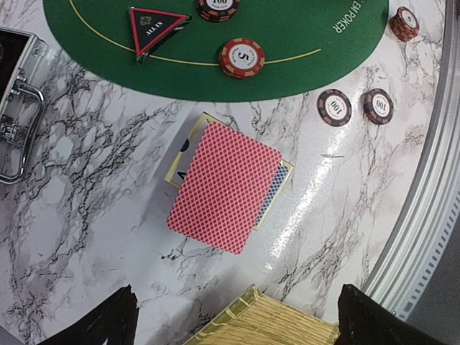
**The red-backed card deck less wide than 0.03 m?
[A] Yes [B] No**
[B] No

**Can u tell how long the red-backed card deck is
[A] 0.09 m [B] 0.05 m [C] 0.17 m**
[A] 0.09 m

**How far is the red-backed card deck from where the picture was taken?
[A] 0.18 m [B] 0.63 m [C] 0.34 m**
[A] 0.18 m

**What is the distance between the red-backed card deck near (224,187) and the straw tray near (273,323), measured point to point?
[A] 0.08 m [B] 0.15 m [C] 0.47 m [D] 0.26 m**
[B] 0.15 m

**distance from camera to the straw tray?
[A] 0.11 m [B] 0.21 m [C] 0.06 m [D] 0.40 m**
[B] 0.21 m

